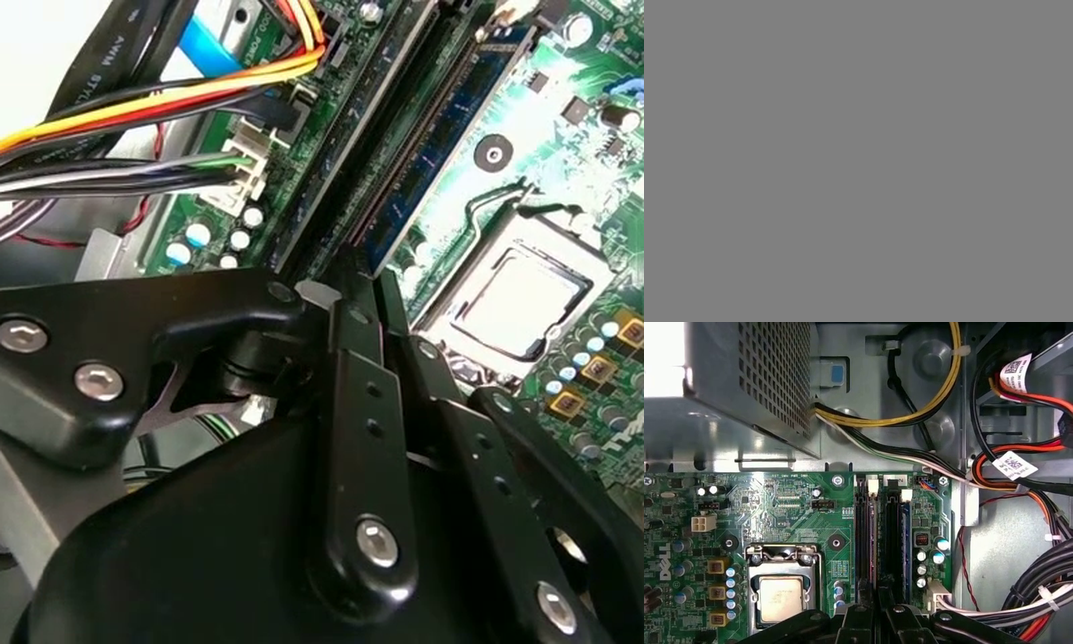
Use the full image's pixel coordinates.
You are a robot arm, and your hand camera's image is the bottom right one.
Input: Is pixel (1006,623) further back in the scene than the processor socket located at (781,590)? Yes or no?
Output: No
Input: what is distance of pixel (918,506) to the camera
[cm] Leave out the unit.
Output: 18.3
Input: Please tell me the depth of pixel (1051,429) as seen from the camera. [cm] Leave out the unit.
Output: 19.0
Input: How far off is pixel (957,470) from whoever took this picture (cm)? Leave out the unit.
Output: 17.6
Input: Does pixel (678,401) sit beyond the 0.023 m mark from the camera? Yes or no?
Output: Yes
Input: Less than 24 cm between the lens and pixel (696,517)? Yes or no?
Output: Yes
